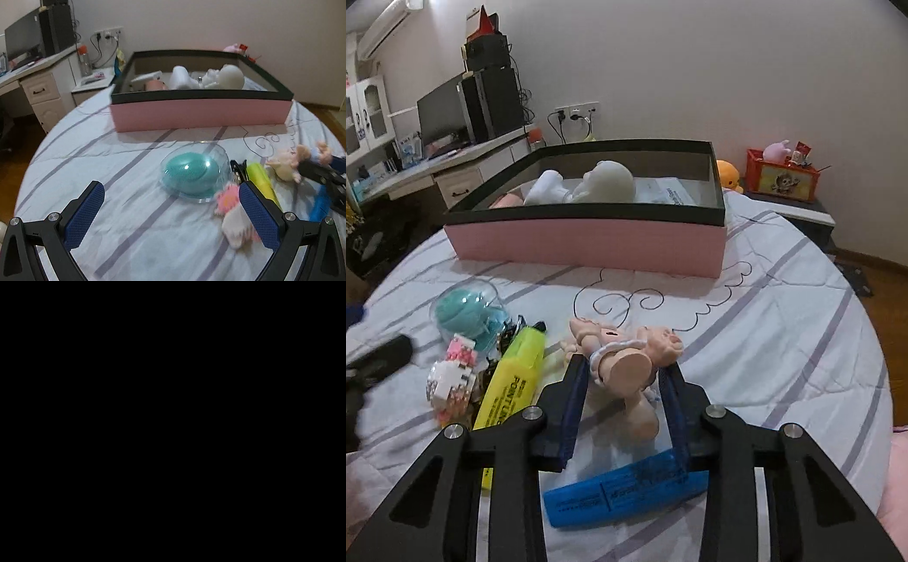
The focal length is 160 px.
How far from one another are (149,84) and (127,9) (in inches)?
45.99

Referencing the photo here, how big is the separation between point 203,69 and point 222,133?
0.232 meters

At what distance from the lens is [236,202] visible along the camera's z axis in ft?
0.386

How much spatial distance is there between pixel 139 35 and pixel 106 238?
1.332 meters

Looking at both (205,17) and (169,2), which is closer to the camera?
(169,2)

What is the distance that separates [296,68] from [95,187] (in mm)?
2080

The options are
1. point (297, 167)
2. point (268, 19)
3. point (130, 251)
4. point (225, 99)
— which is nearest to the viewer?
point (130, 251)

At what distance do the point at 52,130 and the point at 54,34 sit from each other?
997 millimetres

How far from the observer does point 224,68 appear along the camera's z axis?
22.8cm

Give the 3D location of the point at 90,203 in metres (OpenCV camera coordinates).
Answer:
(-0.049, 0.038, 0.084)

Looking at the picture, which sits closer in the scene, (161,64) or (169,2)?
(161,64)

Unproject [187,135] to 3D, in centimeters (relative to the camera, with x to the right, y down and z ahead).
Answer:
(1.9, -0.7, 21.5)

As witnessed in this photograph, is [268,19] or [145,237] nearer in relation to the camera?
[145,237]

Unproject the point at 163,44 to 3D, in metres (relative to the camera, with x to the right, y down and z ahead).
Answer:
(-0.074, -0.766, 1.142)

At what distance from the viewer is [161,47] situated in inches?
45.50

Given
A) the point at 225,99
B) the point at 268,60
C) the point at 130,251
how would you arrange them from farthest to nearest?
the point at 268,60, the point at 225,99, the point at 130,251

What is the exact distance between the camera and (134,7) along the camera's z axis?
89.7 centimetres

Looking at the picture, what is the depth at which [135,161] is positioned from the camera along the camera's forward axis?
0.597 feet

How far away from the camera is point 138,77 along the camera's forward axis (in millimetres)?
276

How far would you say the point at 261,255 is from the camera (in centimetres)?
10.1

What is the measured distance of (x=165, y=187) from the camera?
0.158 meters

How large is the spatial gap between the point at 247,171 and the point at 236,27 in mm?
1415

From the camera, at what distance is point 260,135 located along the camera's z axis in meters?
0.215
